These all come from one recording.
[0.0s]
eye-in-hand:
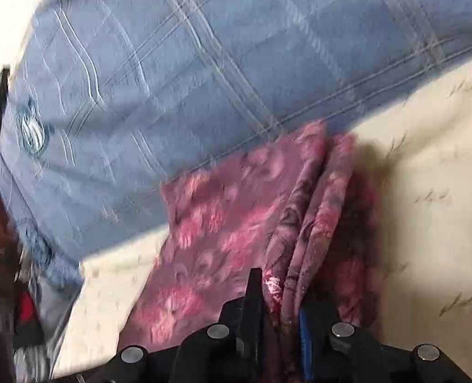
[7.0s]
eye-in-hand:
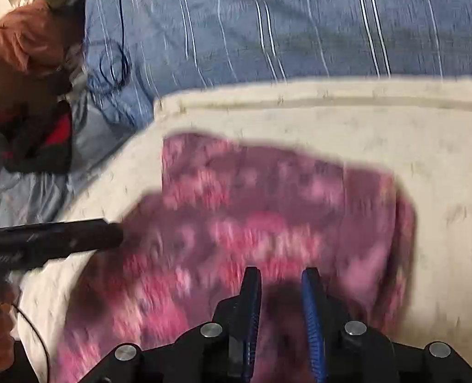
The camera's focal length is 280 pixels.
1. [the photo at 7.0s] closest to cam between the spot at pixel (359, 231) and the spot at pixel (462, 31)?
spot at pixel (359, 231)
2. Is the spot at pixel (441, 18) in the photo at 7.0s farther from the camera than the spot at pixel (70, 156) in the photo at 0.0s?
no
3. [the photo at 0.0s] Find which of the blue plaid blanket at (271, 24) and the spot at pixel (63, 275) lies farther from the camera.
spot at pixel (63, 275)
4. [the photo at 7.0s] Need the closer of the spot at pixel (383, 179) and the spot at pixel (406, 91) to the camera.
spot at pixel (383, 179)
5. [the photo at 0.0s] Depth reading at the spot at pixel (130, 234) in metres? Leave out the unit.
0.382
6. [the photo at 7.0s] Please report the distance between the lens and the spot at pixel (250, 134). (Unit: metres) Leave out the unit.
0.327
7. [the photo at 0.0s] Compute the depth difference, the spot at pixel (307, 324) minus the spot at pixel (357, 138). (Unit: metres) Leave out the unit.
-0.105
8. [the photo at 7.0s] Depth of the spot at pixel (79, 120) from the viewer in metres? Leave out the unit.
0.593
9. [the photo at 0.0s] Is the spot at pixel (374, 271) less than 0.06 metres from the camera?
no
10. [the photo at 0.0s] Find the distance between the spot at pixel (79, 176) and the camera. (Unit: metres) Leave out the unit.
0.357
